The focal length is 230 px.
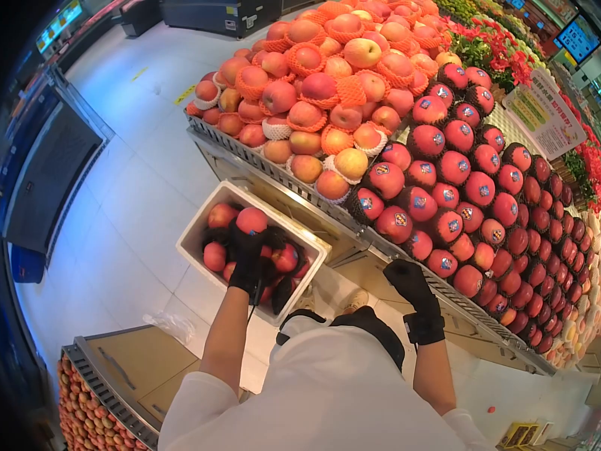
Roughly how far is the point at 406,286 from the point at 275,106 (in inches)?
21.01

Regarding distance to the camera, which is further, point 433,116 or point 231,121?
point 231,121

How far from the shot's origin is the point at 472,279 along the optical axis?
516 mm

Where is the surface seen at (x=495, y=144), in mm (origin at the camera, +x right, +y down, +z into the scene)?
(584, -262, 495)

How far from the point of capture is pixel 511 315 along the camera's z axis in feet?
1.630

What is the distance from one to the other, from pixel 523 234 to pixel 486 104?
0.424 metres

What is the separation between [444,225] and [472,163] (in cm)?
22.3

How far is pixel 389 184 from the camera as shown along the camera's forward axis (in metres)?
0.550

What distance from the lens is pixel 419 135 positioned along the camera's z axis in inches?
20.51

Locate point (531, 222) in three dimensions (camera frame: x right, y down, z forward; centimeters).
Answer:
(76.8, -2.3, 48.7)

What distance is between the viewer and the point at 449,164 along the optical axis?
51.8cm

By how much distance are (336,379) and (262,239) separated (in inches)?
16.96

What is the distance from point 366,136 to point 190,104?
0.582m

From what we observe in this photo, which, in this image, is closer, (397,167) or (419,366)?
(419,366)

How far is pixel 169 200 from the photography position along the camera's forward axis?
179.6 centimetres

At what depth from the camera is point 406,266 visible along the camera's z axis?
467 millimetres

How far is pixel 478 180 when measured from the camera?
19.81 inches

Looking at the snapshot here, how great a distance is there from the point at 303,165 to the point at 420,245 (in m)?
0.381

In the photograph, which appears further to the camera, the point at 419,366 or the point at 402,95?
the point at 402,95

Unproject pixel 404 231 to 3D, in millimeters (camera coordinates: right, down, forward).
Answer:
(271, 13, 565)

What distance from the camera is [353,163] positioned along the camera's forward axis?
542 mm
